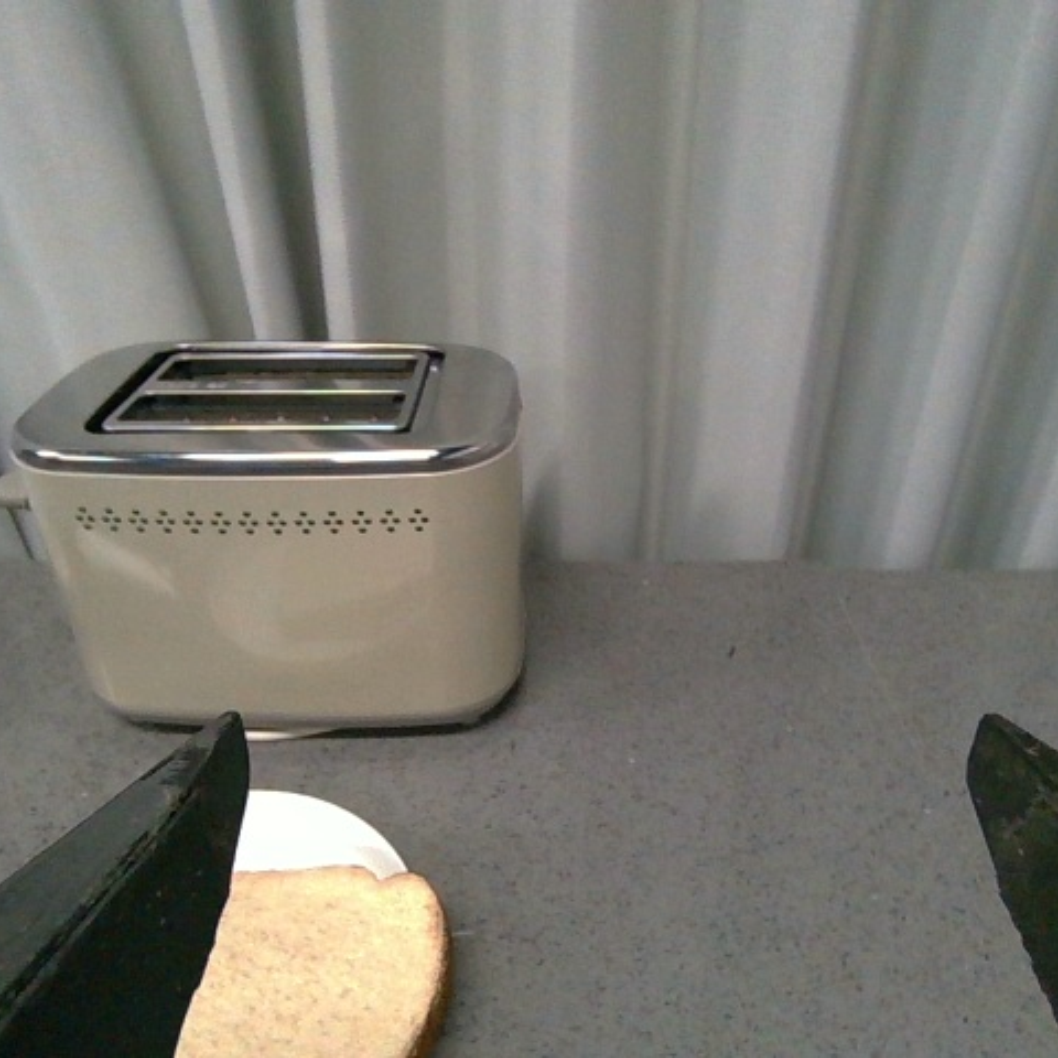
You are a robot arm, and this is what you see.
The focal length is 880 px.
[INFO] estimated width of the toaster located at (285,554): 9.3 in
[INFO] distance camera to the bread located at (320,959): 14.1 in
